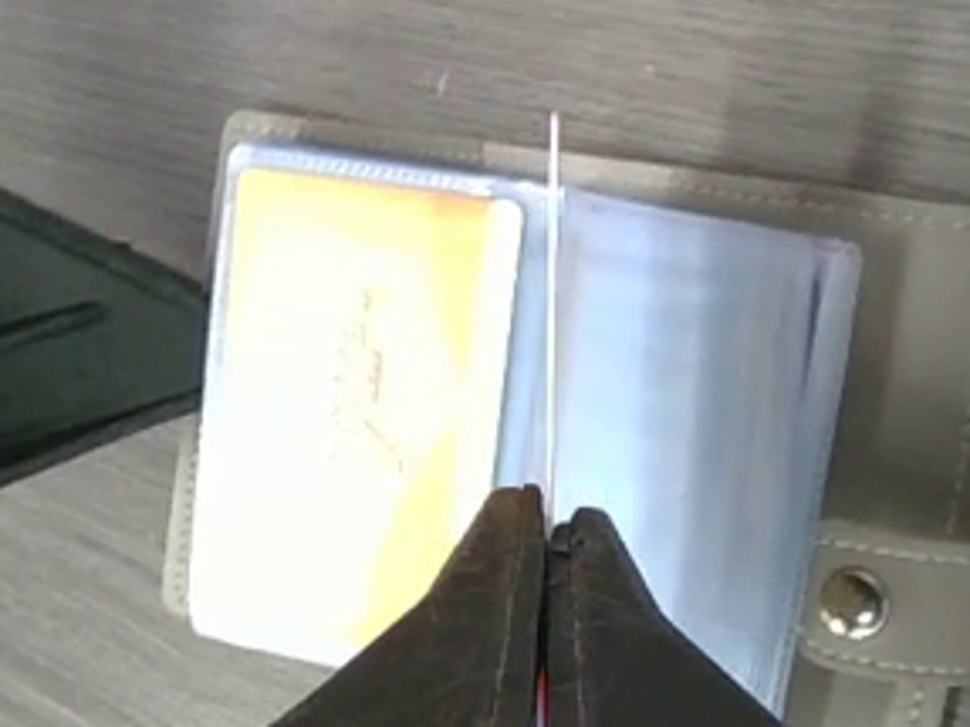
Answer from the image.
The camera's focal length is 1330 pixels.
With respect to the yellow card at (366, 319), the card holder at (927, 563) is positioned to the right in the frame.
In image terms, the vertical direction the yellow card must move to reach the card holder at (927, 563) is down.
